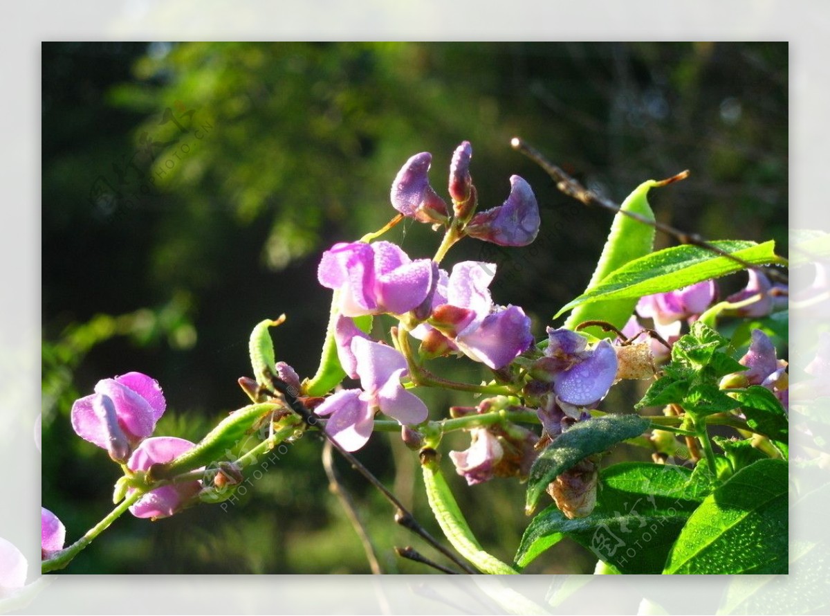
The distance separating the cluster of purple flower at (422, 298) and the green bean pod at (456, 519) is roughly three inches.
